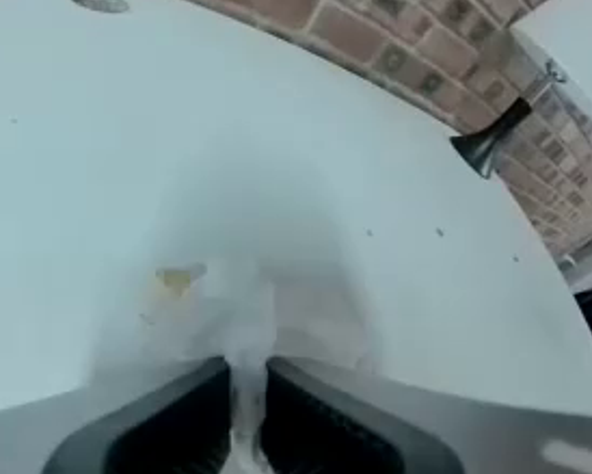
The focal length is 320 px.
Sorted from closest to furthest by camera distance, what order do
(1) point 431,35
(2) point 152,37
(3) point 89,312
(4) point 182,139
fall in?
(3) point 89,312 → (4) point 182,139 → (2) point 152,37 → (1) point 431,35

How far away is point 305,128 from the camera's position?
10.91 inches

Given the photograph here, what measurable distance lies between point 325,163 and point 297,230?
0.284 feet

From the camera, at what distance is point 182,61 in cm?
23.5

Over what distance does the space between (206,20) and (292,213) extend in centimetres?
27.1

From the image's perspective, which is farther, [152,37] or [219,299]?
[152,37]

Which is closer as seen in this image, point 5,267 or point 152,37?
point 5,267

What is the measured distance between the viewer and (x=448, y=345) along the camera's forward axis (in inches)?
8.58

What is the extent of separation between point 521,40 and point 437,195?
0.342m

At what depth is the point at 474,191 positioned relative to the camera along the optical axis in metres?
0.450

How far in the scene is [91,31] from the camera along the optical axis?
0.193 m

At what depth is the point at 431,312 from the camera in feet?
0.743

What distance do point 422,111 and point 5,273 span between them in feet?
2.055

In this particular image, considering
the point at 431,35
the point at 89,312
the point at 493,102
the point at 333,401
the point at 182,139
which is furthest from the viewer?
the point at 493,102

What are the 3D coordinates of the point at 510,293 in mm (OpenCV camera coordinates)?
(227, 62, 327)

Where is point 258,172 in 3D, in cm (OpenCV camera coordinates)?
(-2.4, -4.2, 20.6)

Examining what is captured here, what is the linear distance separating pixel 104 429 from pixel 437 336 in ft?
0.684

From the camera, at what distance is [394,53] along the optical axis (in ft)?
1.529

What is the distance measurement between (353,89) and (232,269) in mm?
355

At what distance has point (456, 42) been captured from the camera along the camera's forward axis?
0.471 meters

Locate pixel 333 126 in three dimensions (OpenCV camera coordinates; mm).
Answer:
(39, -107, 310)

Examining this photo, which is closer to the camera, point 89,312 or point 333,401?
point 333,401

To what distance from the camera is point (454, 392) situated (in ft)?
0.644
